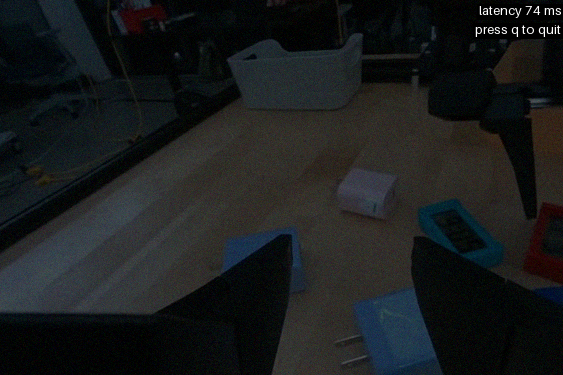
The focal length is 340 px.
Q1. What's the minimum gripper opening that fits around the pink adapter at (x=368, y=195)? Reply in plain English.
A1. Probably around 2.0 in.

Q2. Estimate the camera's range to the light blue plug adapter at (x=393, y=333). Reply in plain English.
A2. 7.0 in from the camera.

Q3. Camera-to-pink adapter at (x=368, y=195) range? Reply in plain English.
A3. Depth: 11.3 in.

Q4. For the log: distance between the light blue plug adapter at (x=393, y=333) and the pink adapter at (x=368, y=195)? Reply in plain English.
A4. Estimated: 5.1 in.

